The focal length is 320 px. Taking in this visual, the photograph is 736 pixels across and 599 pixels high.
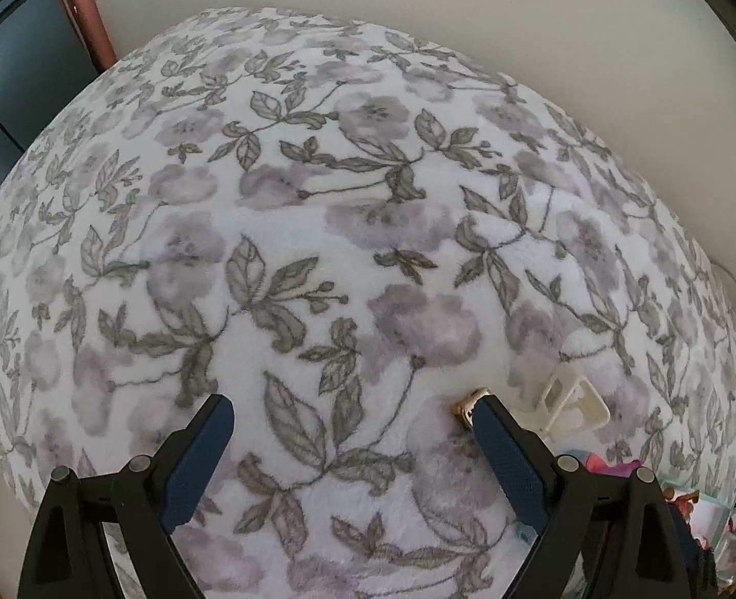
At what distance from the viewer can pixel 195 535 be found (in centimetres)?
12.7

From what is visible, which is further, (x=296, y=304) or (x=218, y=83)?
(x=218, y=83)

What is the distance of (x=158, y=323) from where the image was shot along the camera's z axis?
6.58 inches

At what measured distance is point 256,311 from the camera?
0.572ft

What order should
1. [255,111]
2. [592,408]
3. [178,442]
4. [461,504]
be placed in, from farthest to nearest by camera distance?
[255,111] > [461,504] > [592,408] > [178,442]

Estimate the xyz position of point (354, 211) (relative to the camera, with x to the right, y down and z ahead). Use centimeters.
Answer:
(-0.8, -5.2, 18.2)

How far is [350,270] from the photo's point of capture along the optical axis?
0.613 feet

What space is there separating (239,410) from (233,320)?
52 mm

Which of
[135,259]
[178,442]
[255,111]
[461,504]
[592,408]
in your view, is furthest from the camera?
[255,111]

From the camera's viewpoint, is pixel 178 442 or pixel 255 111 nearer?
pixel 178 442

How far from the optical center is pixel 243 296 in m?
0.176

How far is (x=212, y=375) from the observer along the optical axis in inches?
6.33

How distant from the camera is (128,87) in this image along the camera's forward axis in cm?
25.8

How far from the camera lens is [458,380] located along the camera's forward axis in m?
0.171

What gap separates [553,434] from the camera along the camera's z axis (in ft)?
0.426

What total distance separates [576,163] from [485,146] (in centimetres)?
10.6

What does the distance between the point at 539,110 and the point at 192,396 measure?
0.406 meters

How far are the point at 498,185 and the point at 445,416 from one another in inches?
6.67

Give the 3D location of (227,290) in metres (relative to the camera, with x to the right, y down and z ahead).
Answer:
(-0.084, -0.006, 0.177)

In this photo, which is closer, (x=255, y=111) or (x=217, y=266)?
(x=217, y=266)

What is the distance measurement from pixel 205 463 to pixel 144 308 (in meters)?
0.139

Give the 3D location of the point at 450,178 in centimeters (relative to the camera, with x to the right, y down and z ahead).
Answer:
(6.1, -8.9, 21.5)

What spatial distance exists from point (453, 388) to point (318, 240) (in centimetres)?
11.7
